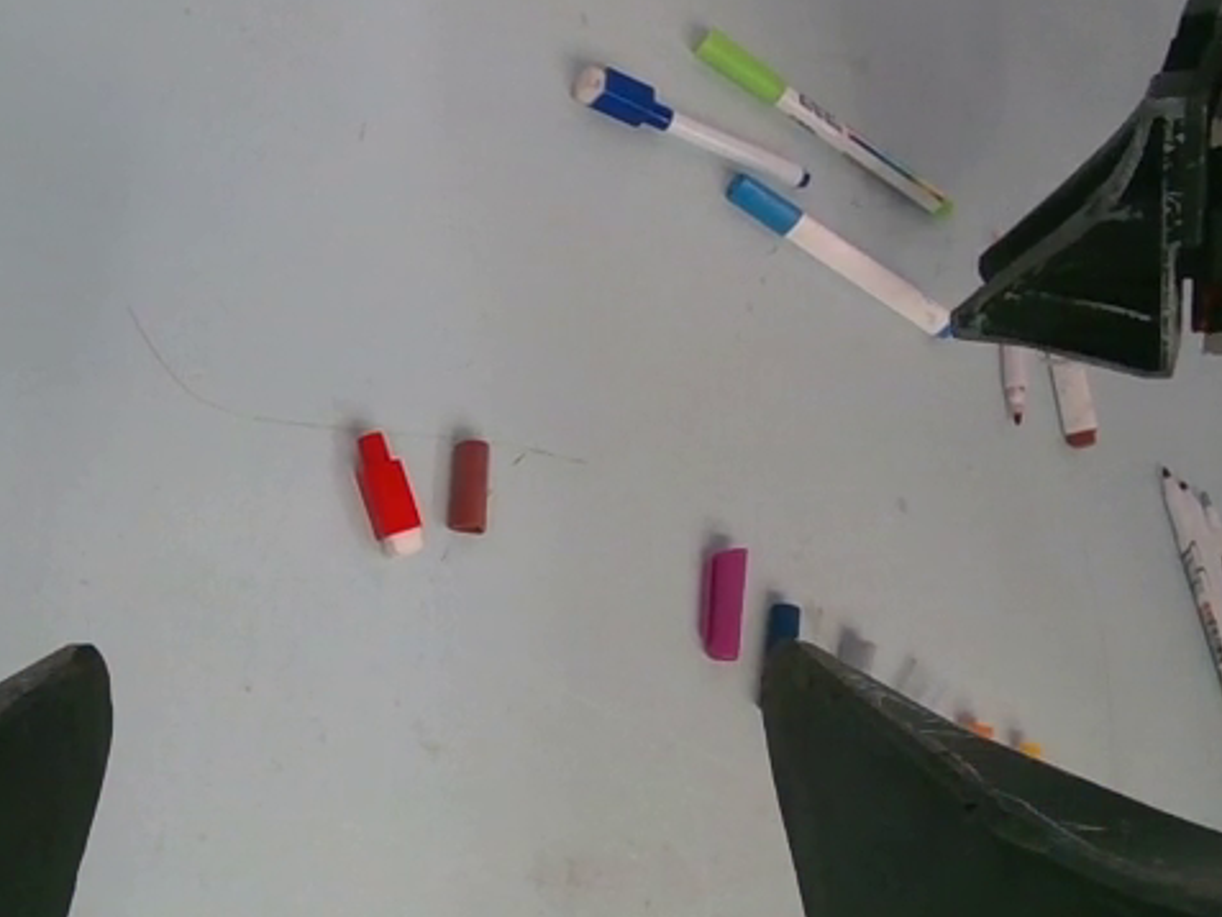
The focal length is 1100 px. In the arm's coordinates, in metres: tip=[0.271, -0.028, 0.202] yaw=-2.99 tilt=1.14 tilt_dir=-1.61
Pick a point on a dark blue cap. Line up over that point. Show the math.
Dark blue cap: pixel (616, 96)
Spot straight below the gripper: (187, 728)
Gap right in the picture ≈ 0.147 m
Gap up in the picture ≈ 0.239 m
Picture right, in the arm's axes = (cos(yaw), sin(yaw)) = (cos(-2.99), sin(-2.99)) = (-0.989, -0.151)
Picture up, in the arm's axes = (-sin(yaw), cos(yaw)) = (0.151, -0.989)
Move = gap right * picture right + gap up * picture up = 0.147 * (-0.989, -0.151) + 0.239 * (0.151, -0.989) = (-0.109, -0.259) m
Target = tip + move = (0.271, -0.028) + (-0.109, -0.259) = (0.162, -0.287) m
Length of the move = sqrt((-0.109)^2 + (-0.259)^2) = 0.281 m
Lined up before moving (within 0.02 m)? 0.281 >= 0.02, so no
